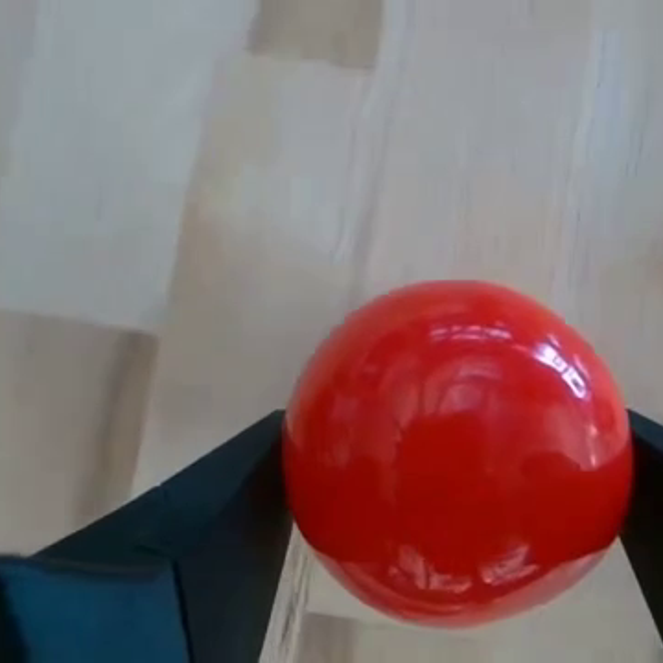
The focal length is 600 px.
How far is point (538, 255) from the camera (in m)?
0.14
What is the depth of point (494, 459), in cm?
7.7
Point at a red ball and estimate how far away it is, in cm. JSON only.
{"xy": [455, 448], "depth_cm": 7.7}
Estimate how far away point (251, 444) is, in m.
0.09
